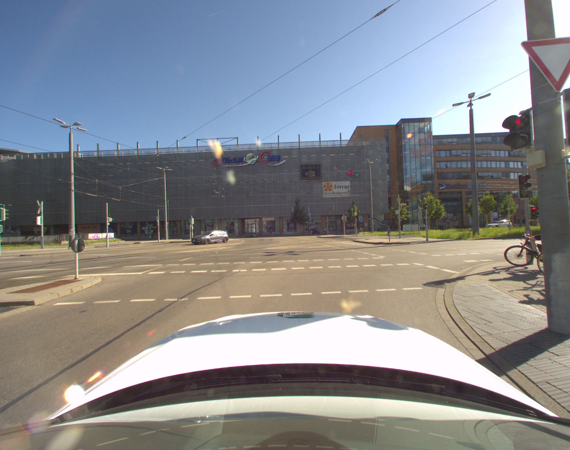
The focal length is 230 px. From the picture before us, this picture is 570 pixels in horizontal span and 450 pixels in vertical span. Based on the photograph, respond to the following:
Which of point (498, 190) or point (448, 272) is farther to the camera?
point (498, 190)

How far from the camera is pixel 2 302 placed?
188 inches

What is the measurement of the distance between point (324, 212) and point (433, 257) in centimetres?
4757

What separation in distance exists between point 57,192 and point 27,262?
68297 millimetres

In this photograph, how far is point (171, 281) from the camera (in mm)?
6612

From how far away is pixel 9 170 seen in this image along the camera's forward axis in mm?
64998

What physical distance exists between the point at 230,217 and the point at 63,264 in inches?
1884

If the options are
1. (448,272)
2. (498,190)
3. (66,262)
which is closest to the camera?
(448,272)

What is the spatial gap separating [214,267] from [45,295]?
4.41 metres

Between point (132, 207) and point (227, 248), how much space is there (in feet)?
185

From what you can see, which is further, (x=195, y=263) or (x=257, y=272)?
(x=195, y=263)

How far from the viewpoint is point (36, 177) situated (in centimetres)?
6206

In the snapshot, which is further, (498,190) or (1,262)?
(498,190)

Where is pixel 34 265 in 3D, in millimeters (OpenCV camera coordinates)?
(-11818, 1898, 11167)

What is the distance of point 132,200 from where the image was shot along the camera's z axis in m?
60.7

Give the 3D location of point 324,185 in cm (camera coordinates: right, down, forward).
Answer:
(1020, -994, 5727)

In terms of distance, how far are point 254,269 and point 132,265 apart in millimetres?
5577

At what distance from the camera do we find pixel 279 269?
8.06 metres

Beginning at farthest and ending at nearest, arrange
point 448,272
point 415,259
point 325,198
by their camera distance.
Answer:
1. point 325,198
2. point 415,259
3. point 448,272

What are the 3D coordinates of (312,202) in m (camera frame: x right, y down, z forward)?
(7.09, -5.56, 57.53)

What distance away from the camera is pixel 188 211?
195 feet

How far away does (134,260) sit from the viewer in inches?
460

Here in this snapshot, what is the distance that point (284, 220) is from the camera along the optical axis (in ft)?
192
